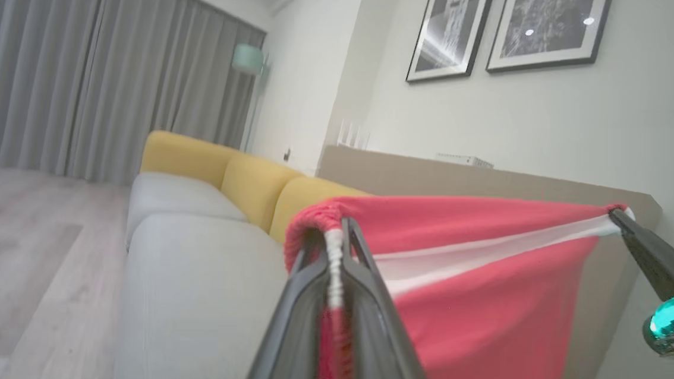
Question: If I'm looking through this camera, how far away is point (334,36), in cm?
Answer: 207 cm

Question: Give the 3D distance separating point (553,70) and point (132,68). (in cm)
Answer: 342 cm

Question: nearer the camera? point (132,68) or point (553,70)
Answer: Point (553,70)

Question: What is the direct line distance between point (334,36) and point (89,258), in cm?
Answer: 199 cm

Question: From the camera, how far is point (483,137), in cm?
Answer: 131 cm

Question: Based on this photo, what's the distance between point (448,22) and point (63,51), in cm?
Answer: 323 cm

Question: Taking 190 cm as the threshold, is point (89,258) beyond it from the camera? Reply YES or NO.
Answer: NO

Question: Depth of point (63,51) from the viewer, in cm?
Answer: 253 cm

